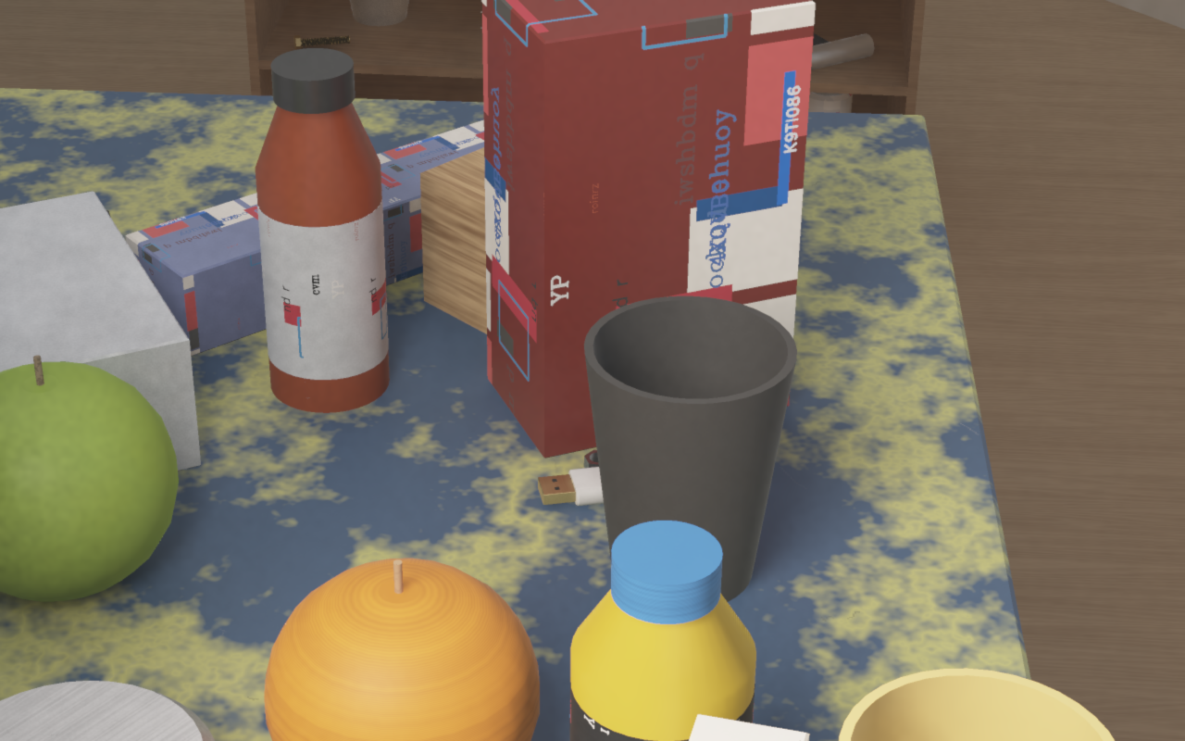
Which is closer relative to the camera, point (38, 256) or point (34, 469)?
point (34, 469)

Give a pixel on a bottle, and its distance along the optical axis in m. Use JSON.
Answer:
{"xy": [660, 642], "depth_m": 0.607}

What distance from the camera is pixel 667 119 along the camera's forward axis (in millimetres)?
797

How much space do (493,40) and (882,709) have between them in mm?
313

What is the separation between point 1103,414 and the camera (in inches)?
92.21

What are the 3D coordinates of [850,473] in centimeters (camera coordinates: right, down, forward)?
(9.6, 3.8, 84.3)

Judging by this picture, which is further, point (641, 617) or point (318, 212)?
point (318, 212)

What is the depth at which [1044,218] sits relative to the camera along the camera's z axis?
2723mm

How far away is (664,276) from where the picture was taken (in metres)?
0.829

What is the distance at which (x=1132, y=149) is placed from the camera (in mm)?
2891

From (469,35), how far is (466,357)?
177.8 cm

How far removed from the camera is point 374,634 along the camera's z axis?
2.098 feet

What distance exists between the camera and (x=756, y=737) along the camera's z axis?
58.9cm

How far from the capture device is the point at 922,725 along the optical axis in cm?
62.0

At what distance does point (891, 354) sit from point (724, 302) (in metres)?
0.167

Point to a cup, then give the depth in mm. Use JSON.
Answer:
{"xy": [686, 438], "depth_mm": 724}

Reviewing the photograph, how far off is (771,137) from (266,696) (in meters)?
0.287

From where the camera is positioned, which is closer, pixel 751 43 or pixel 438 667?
pixel 438 667

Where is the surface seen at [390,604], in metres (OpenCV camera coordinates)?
(-0.058, 0.067, 0.647)
